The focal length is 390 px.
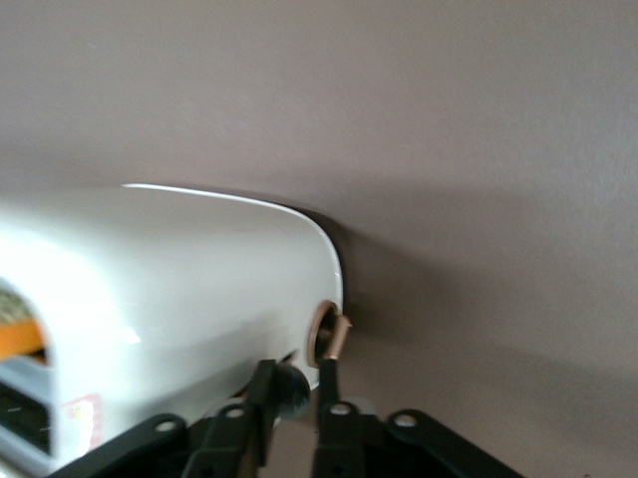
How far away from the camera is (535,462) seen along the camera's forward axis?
0.221 m

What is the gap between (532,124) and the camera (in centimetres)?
20.0

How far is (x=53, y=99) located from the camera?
1.190 feet

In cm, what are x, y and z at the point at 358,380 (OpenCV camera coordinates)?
(2.4, 9.7, 26.2)

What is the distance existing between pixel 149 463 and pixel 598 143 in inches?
8.98

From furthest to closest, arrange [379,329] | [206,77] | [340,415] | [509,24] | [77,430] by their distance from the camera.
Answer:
[206,77], [379,329], [509,24], [77,430], [340,415]

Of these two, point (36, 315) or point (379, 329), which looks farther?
point (379, 329)

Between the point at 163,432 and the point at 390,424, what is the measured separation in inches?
2.35

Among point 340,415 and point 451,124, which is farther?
point 451,124

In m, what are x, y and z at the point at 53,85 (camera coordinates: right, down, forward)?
(-0.256, -0.147, 0.360)

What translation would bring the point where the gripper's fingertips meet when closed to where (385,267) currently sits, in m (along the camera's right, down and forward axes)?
(0.049, -0.036, 0.089)

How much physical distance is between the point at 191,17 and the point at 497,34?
0.700 feet

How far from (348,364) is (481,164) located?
6.10 inches

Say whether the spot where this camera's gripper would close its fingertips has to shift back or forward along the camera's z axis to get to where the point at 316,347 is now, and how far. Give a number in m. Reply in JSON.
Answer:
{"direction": "forward", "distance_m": 0.057}

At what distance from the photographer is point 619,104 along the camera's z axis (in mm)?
184

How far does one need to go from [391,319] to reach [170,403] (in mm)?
151

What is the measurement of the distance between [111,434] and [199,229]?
84 mm

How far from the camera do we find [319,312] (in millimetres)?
210

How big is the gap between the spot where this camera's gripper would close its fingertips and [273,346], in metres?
0.024

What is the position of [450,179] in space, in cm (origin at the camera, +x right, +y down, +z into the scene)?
(7.3, -3.5, 22.1)

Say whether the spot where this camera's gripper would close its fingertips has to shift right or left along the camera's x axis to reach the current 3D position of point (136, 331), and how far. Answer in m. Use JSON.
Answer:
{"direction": "left", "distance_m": 0.051}

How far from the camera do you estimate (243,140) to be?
0.276 meters

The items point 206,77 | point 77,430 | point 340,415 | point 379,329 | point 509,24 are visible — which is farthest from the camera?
point 206,77

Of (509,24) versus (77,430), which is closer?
(77,430)

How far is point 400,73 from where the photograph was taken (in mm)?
224

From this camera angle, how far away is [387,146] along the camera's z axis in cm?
23.3

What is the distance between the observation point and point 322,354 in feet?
0.704
